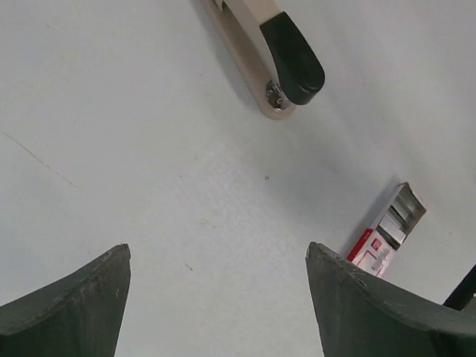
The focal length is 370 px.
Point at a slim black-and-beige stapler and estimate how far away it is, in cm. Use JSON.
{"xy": [279, 66], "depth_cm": 27.4}
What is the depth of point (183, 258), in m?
0.304
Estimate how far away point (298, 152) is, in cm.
33.6
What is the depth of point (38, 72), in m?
0.264
